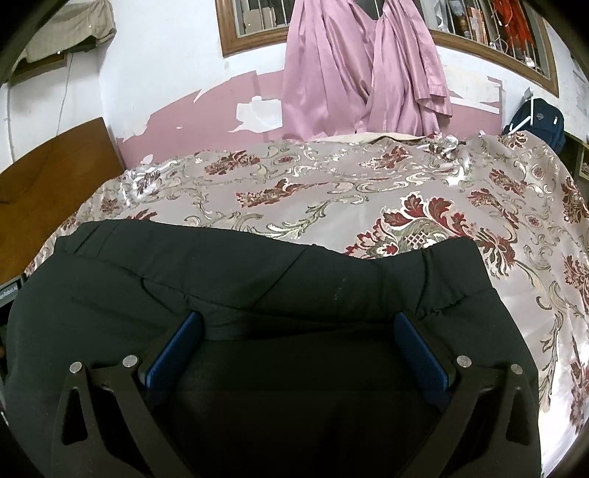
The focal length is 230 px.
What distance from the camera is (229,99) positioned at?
0.798 metres

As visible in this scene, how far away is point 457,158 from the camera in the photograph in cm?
51.5

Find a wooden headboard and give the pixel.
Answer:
(48, 176)

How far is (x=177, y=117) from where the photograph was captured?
0.867m

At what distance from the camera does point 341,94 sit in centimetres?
67.8

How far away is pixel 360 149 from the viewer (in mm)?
574

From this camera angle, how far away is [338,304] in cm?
12.1

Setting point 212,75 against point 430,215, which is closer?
point 430,215

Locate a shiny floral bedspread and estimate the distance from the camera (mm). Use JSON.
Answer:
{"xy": [331, 191], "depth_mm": 298}

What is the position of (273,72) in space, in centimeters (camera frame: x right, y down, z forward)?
(-9.4, -71.5, 70.5)

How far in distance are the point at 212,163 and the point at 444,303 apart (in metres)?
0.713

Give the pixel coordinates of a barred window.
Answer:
(257, 14)

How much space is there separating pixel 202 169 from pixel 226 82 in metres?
0.501

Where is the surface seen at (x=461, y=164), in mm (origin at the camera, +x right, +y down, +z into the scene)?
(471, -242, 483)

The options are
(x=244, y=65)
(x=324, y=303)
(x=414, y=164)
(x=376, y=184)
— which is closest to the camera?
(x=324, y=303)

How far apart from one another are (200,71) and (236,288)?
1096 mm

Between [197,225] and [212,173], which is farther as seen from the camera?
[212,173]

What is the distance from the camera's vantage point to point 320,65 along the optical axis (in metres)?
0.617

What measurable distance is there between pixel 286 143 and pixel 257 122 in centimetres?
35.5

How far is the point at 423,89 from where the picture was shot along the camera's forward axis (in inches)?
22.11
